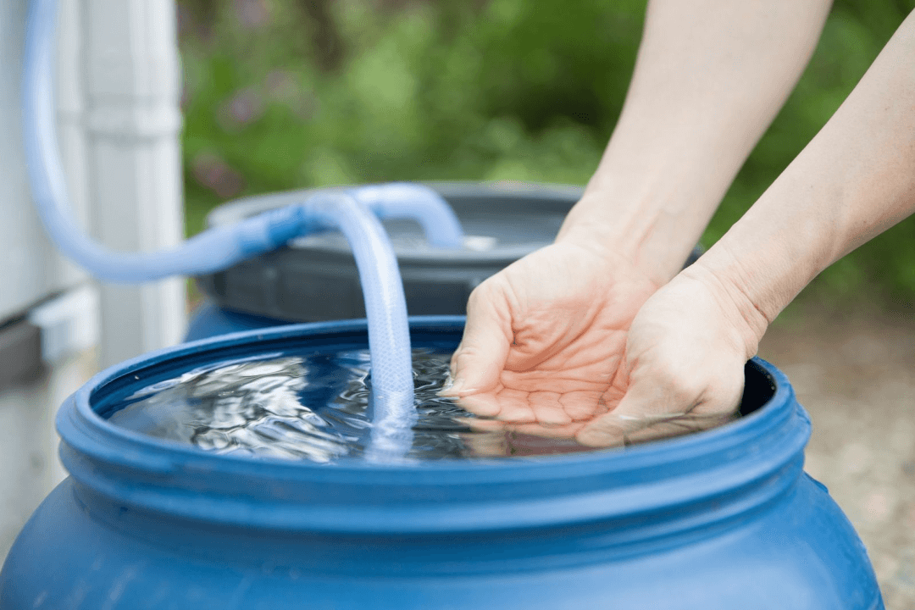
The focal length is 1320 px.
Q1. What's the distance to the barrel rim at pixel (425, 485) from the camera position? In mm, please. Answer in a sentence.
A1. The barrel rim at pixel (425, 485) is at a depth of 740 millimeters.

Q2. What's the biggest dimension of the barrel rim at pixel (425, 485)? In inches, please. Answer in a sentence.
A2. In the real world, the longest dimension of the barrel rim at pixel (425, 485) is about 16.5 inches.

